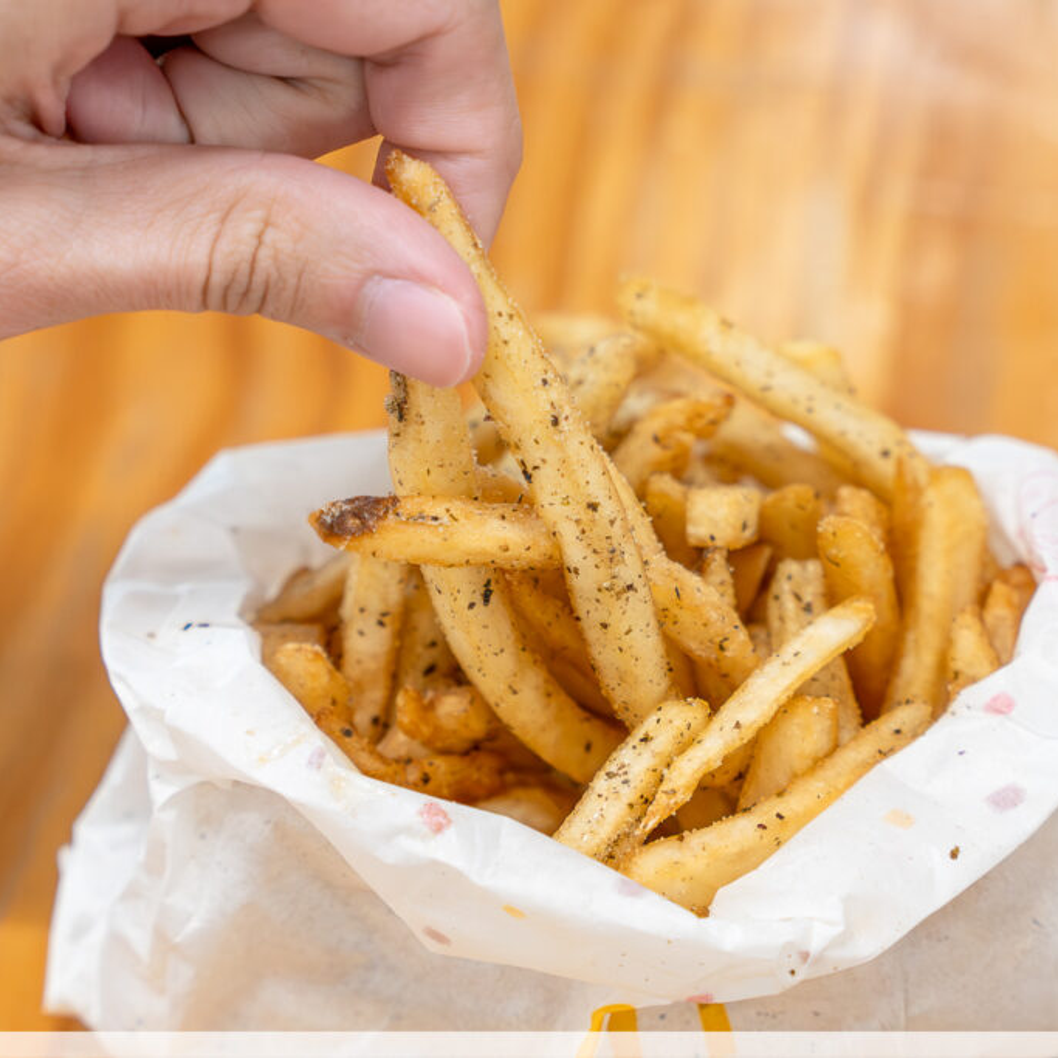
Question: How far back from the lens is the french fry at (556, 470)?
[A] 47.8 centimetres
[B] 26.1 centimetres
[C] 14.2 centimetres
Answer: [B]

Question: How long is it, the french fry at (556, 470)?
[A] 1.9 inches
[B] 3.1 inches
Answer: [B]

